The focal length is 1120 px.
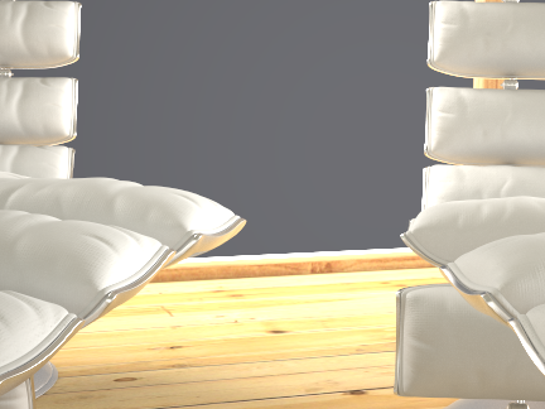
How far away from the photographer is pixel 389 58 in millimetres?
2958

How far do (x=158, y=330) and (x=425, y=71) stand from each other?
1.08m

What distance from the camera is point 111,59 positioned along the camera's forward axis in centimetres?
278

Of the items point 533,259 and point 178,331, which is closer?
point 533,259

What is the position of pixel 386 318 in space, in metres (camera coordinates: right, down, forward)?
(0.25, 0.25, 2.45)

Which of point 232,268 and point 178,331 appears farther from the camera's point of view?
point 232,268

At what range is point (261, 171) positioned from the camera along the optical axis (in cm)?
291

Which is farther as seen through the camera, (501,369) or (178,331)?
(178,331)

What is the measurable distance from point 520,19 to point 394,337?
75cm

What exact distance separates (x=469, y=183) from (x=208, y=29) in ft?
4.02

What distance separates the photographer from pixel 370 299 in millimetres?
2641

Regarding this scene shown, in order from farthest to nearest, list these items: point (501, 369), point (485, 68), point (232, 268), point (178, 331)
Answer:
point (232, 268)
point (178, 331)
point (485, 68)
point (501, 369)

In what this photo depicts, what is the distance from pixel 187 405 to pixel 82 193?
2.63 feet

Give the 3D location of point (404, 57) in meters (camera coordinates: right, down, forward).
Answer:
(0.35, -0.39, 2.97)

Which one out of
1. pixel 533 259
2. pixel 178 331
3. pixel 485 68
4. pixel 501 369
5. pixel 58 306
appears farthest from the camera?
pixel 178 331

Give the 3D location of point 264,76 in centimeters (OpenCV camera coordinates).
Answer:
(-2, -33, 288)

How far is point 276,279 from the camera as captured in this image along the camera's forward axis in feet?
9.46

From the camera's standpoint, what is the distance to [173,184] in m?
2.86

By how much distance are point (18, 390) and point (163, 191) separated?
23.8 inches

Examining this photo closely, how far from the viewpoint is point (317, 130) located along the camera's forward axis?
9.63 ft

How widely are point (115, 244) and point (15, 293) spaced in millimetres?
123

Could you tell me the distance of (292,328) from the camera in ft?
7.78

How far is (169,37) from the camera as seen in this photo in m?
2.81
